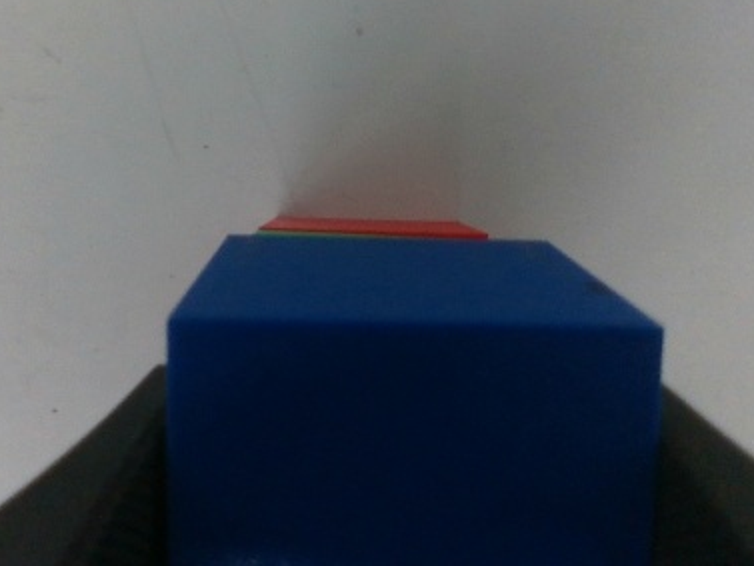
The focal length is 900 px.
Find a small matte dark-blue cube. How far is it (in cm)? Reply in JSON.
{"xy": [415, 379], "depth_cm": 11.2}
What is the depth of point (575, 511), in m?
0.110
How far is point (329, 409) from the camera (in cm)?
11.1
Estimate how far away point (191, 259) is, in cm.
24.1
